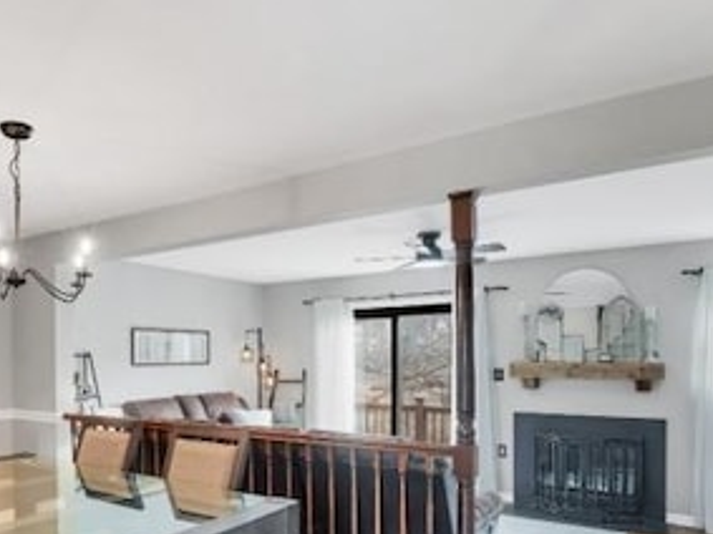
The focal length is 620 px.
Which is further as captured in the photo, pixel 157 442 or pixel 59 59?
pixel 157 442

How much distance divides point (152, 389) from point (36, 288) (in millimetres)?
1887

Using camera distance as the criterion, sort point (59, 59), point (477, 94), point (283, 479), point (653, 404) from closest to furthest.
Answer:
point (59, 59) < point (477, 94) < point (283, 479) < point (653, 404)

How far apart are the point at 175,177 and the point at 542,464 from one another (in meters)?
4.21

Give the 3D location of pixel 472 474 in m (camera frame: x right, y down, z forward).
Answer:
(0.52, 1.00, 2.91)

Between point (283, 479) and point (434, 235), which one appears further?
point (434, 235)

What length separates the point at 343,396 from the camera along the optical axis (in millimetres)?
7015

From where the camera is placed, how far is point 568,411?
5778 millimetres

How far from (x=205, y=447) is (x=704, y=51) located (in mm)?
2484

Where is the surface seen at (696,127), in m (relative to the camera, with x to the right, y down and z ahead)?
(1.20, -0.47, 2.58)

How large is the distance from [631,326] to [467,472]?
10.8ft

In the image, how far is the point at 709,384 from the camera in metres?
5.27

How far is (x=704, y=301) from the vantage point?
5391 millimetres

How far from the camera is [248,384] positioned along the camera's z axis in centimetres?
730

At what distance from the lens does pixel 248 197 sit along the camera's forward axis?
3.65 meters

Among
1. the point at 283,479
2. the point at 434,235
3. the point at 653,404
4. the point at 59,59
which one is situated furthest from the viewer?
the point at 653,404

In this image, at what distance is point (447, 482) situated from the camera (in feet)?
9.53

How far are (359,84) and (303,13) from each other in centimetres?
53

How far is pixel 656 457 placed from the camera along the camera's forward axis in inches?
211

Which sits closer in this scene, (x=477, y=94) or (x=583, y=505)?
(x=477, y=94)

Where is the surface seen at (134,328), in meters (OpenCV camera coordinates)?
(-2.23, 0.63, 5.83)

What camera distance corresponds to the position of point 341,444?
3.14 metres

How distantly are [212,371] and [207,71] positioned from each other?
5.07 metres
